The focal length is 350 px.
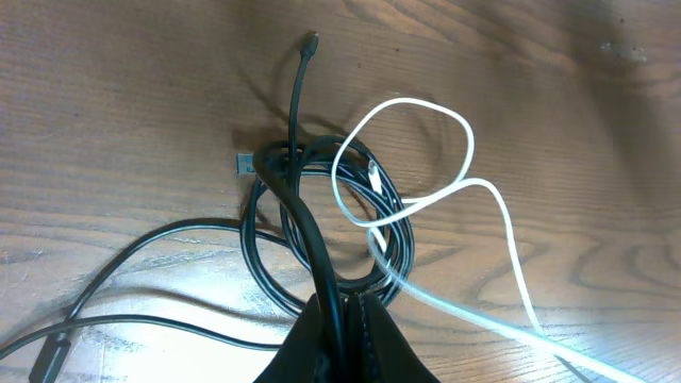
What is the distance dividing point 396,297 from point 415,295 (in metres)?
0.019

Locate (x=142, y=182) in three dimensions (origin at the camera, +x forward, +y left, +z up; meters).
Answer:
(0.216, 0.127, 0.006)

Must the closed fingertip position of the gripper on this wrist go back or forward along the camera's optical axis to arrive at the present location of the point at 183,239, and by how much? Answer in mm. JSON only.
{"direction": "forward", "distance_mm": 130}

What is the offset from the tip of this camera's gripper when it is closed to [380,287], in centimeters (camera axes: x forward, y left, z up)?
(17.9, -3.0, -4.2)

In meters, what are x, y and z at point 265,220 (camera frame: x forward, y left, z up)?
(0.246, 0.055, -0.020)

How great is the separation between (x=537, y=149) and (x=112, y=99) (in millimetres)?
363

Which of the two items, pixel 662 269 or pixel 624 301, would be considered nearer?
pixel 624 301

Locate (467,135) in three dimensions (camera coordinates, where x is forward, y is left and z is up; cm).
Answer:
(31.1, -11.2, 5.1)

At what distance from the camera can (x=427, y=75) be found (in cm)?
29.5

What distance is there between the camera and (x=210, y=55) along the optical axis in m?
0.230

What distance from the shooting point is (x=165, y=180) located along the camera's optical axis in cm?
22.1

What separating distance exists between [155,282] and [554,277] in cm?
36.8

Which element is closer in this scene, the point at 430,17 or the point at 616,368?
the point at 430,17

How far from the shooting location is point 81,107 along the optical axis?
0.204 metres

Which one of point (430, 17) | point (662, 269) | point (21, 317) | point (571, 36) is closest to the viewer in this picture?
point (21, 317)

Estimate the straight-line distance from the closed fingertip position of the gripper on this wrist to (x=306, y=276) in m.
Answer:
0.167

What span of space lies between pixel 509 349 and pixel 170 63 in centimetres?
37.8

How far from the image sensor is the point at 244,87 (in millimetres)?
238

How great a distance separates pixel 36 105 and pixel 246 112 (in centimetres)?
11.7

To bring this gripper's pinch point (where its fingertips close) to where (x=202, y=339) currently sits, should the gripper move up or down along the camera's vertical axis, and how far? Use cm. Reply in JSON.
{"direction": "down", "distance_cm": 6.6}

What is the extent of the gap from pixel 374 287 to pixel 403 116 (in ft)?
0.463

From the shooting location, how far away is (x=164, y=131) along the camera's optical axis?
0.220m

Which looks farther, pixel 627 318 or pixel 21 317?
pixel 627 318

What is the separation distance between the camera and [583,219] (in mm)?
372

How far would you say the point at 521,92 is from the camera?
33.6cm

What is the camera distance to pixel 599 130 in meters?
0.381

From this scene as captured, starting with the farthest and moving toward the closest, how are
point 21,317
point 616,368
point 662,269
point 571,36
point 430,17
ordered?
point 662,269, point 616,368, point 571,36, point 430,17, point 21,317
